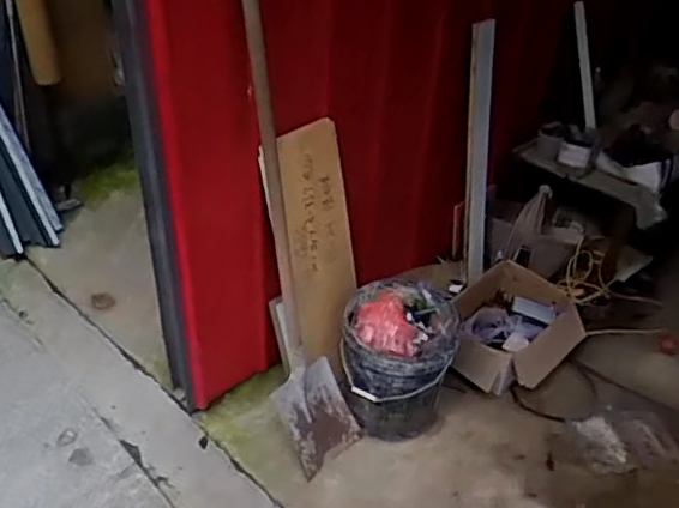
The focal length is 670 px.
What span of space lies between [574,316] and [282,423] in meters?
1.058

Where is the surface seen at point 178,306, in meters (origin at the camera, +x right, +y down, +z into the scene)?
(-0.437, 0.141, 1.816)

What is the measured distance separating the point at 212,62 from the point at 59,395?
1.203 meters

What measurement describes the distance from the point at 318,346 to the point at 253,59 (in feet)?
2.526

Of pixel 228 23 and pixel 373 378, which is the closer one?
pixel 228 23

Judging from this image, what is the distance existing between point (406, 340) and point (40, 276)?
147.9cm

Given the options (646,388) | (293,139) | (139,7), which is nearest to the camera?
(139,7)

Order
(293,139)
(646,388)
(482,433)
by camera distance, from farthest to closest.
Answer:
(646,388), (482,433), (293,139)

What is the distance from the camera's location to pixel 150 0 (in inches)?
53.16

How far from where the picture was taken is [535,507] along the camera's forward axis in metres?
1.801

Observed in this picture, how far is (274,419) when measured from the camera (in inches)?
74.35

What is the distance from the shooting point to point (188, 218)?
1704 mm

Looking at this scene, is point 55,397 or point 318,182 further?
point 55,397

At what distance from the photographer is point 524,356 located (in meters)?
2.074

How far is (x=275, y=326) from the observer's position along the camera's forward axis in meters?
2.019

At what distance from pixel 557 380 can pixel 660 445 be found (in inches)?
13.44

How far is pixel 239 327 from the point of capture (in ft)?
6.319

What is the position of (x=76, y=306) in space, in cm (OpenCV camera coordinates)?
(-91.4, 18.1, 232.9)

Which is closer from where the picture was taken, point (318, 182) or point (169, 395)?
point (318, 182)

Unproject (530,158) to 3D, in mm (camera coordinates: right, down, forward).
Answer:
(763, -381, 2677)

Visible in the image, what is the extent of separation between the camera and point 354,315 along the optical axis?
183.2 cm

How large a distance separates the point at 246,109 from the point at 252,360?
2.580 feet

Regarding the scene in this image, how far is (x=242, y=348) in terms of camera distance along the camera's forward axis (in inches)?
77.13
